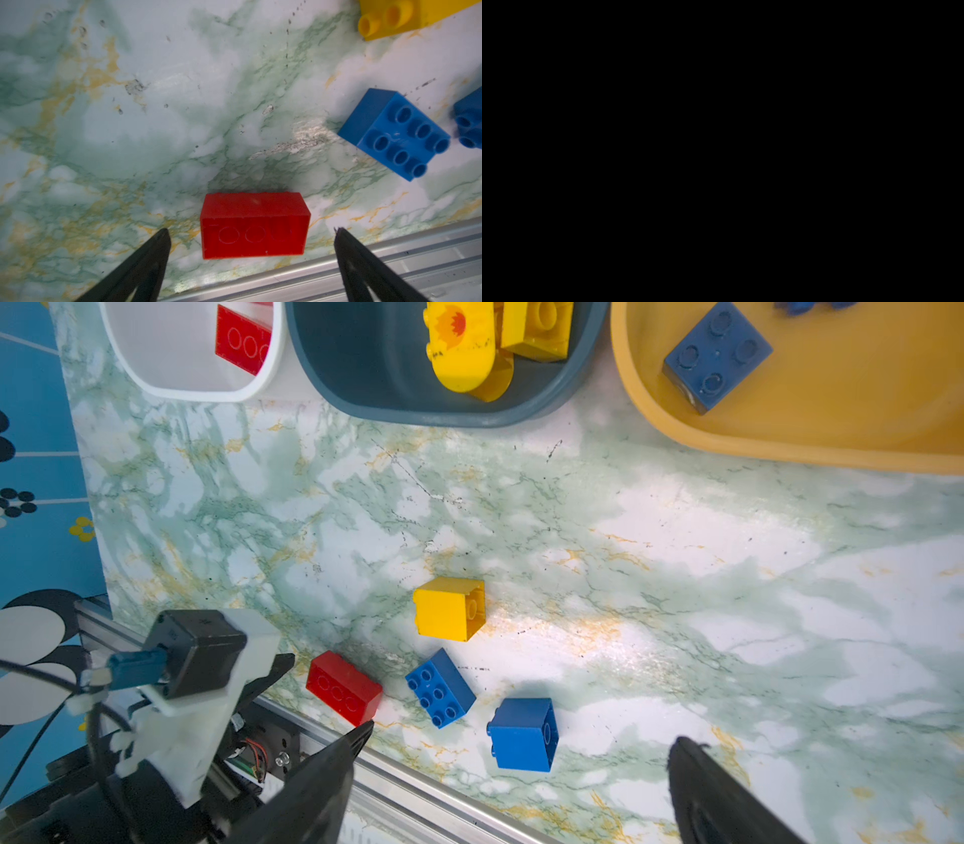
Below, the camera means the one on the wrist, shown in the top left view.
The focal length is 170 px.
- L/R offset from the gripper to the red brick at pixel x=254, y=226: 0.3 centimeters right
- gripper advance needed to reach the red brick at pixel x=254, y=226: 0.8 centimeters
